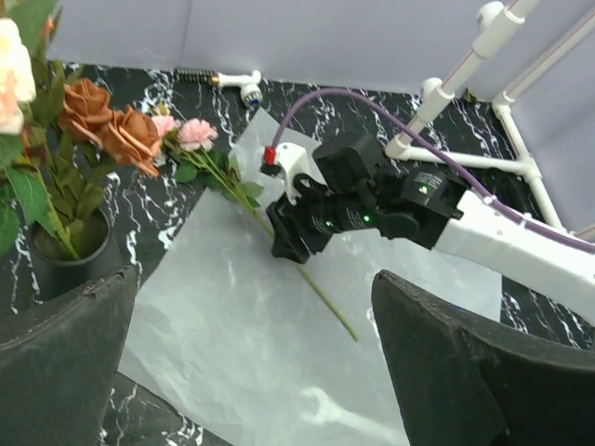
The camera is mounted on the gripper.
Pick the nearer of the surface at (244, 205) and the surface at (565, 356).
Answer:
The surface at (565, 356)
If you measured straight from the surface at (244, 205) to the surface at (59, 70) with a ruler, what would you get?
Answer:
0.402 m
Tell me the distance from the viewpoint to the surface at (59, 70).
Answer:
0.261 m
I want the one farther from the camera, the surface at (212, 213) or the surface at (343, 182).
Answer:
The surface at (212, 213)
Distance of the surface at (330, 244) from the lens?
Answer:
0.698 m
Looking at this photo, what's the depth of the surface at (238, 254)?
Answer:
0.625 m
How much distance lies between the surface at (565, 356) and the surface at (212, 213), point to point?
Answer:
0.596 m
